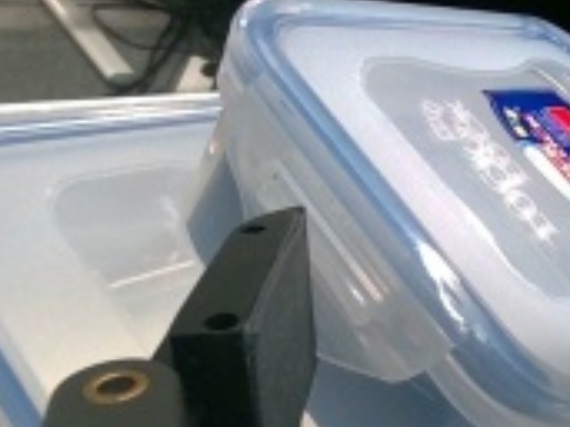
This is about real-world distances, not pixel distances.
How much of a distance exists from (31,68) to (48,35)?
0.513 ft

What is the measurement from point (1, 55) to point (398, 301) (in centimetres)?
171.6

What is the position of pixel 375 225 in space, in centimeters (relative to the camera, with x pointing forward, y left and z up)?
(11.1, -1.4, -0.2)

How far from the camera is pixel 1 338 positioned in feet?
0.435

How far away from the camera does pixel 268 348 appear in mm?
86

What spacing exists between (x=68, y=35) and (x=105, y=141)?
1747 millimetres

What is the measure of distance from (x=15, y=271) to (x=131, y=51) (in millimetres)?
1784

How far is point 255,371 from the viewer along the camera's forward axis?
0.080 meters

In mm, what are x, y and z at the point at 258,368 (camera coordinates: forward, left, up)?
(81, 3, -17)

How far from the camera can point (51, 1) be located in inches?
73.41

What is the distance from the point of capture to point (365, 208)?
0.370 feet

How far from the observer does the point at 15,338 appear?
0.134 meters

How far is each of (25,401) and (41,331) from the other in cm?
2.0

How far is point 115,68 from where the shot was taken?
176.4 centimetres

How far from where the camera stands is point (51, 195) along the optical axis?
0.531ft

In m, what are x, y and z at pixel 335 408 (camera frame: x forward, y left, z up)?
(0.136, -0.010, -0.037)

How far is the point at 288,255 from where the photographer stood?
10.0cm
